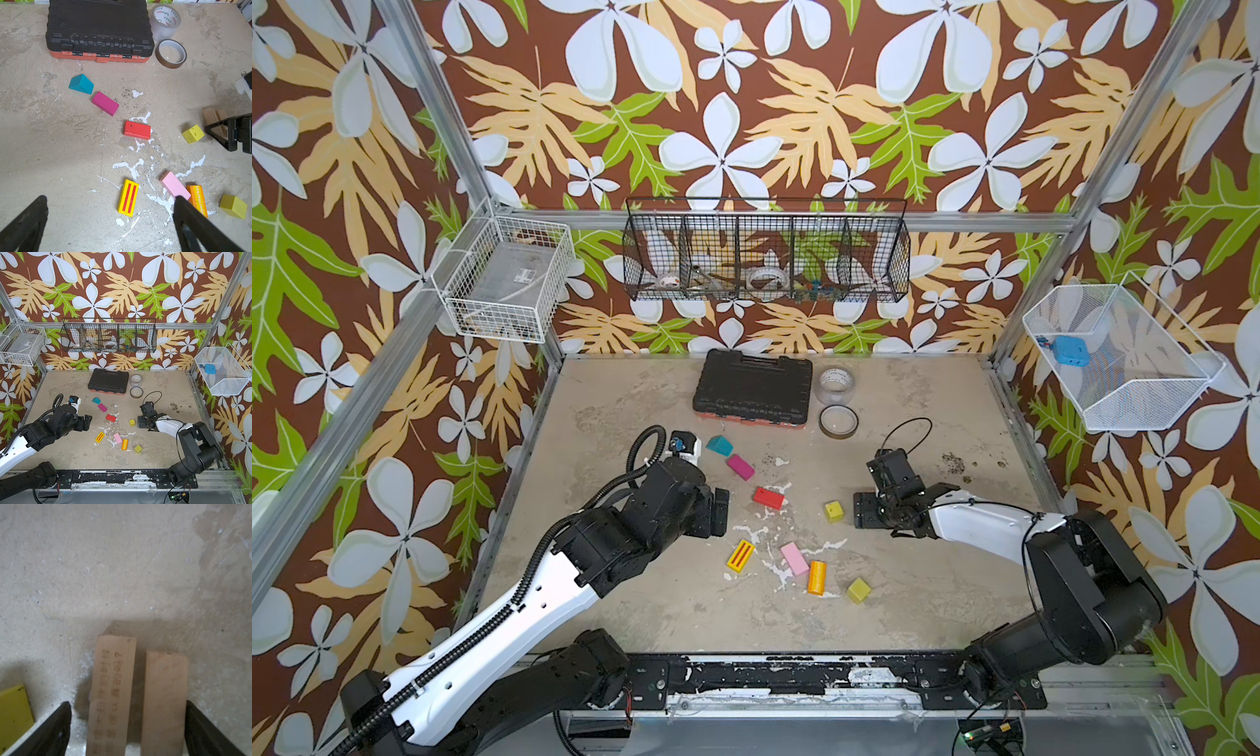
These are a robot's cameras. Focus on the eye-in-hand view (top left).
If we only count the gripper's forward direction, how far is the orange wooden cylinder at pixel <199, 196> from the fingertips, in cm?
Roughly 13.7 cm ahead of the tips.
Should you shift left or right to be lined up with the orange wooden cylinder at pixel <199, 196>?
Right.
